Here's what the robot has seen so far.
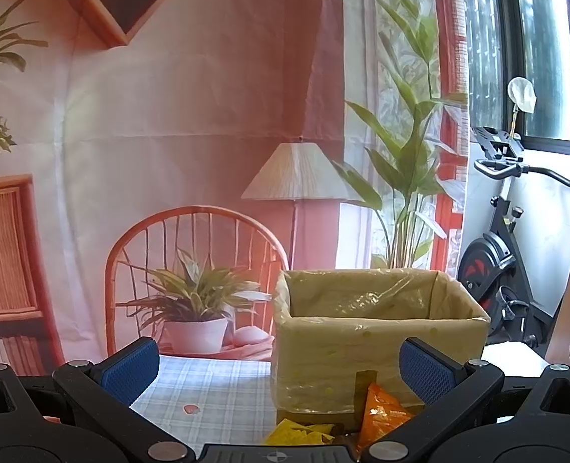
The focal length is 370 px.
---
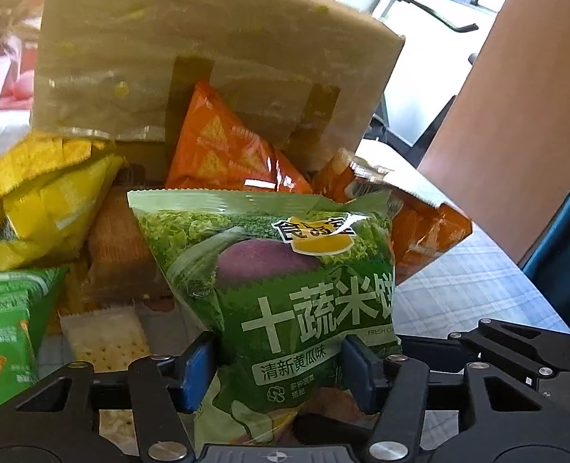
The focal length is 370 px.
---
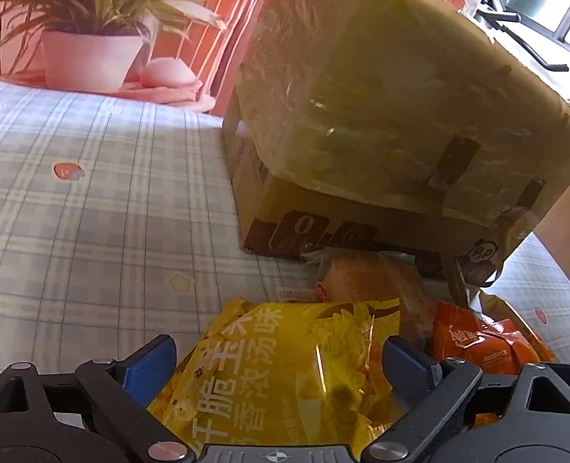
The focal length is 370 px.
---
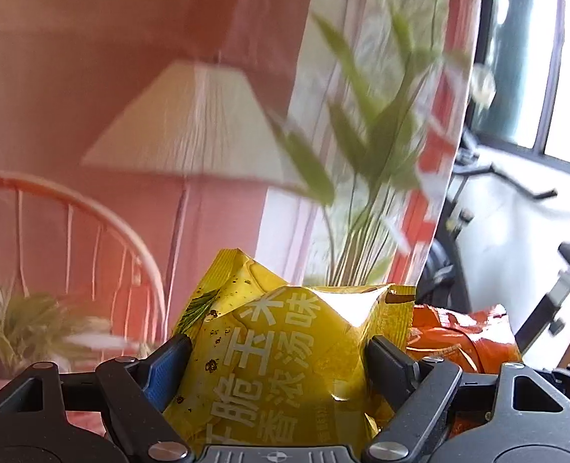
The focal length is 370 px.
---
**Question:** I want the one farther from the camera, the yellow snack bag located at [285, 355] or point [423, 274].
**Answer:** point [423, 274]

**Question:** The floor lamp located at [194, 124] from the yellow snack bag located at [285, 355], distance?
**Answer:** ~316 mm

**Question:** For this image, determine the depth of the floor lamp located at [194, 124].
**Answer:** ~374 mm

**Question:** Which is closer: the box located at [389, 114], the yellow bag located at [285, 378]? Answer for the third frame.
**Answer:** the yellow bag

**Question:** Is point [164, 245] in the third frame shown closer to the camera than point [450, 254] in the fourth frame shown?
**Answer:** yes

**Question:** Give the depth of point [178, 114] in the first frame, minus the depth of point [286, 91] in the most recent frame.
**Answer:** 259 mm

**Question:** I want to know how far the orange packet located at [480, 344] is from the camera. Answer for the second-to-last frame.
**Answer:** ~191 mm

